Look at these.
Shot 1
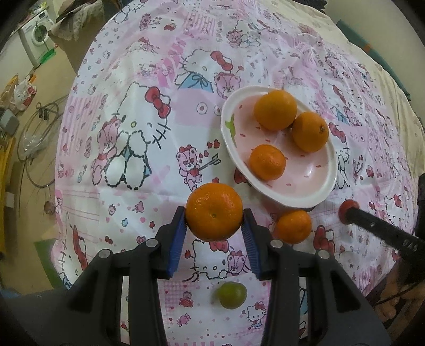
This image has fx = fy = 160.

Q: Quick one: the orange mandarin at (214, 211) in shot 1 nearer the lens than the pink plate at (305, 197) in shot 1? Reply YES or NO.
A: YES
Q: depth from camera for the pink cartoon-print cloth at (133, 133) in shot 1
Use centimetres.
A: ~15.8 cm
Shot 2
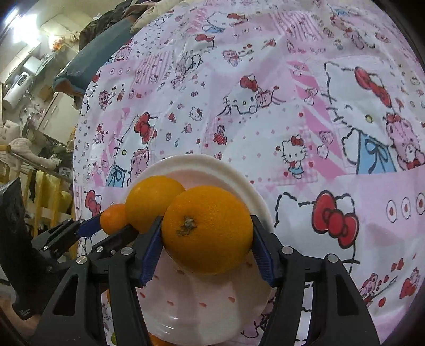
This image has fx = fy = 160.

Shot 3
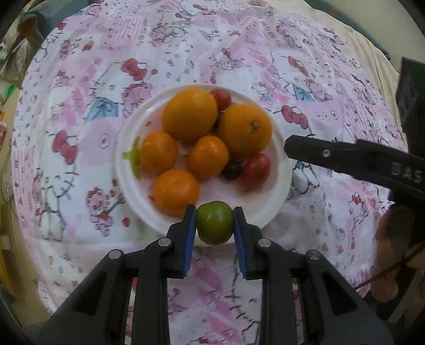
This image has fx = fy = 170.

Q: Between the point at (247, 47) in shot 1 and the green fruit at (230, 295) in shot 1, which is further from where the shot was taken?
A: the point at (247, 47) in shot 1
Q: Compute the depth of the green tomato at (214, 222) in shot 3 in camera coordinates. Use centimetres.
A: ~10.8 cm
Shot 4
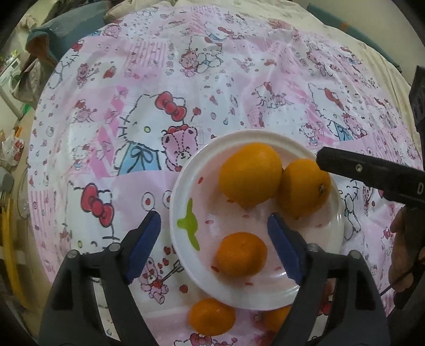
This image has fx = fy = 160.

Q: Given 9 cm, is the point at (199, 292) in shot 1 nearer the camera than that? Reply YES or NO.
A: NO
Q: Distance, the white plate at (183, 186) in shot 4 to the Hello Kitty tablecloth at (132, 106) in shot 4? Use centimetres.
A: ~14.8 cm
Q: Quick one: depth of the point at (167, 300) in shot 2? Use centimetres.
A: ~14.0 cm
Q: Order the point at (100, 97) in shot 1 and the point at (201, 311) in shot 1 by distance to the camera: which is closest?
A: the point at (201, 311) in shot 1
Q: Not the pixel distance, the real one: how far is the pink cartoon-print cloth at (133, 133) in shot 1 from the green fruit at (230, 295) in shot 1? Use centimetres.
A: ~19.4 cm
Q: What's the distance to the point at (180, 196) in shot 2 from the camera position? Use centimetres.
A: ~10.5 cm
